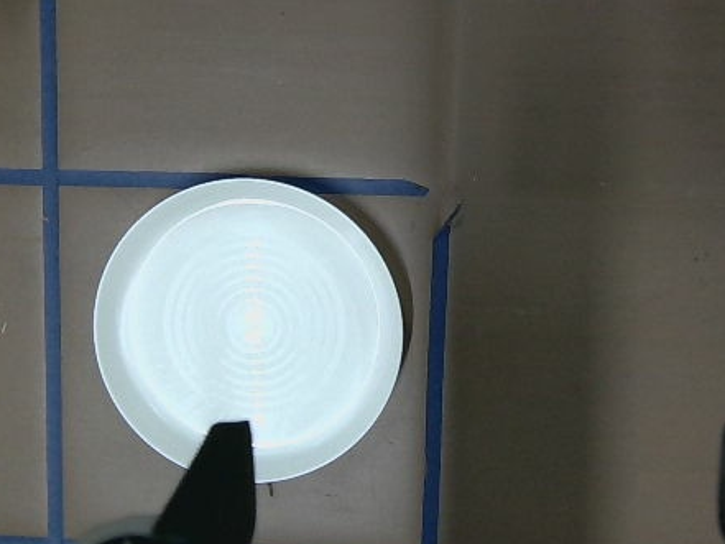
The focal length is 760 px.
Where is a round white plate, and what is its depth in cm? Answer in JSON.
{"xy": [247, 301], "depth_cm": 45.6}
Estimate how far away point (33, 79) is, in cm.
45.2
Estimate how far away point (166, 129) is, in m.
0.452
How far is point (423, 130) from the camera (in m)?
0.447
